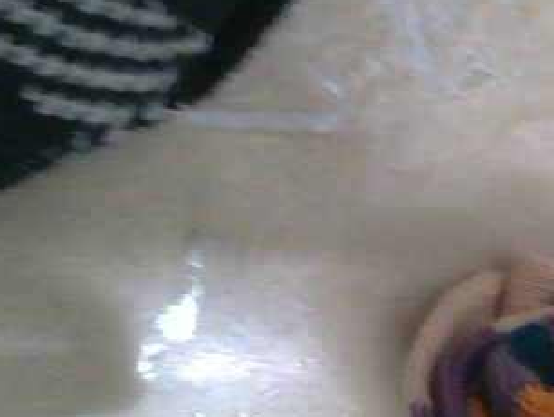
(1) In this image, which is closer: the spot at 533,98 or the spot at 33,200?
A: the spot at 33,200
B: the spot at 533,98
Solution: A
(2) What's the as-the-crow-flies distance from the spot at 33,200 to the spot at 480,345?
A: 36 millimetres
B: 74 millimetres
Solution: B
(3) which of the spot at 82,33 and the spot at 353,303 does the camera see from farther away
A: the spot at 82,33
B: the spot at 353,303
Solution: B
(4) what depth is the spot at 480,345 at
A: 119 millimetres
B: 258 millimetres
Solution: A
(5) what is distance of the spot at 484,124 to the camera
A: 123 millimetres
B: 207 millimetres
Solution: A
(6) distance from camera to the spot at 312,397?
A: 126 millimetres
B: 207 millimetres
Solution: A
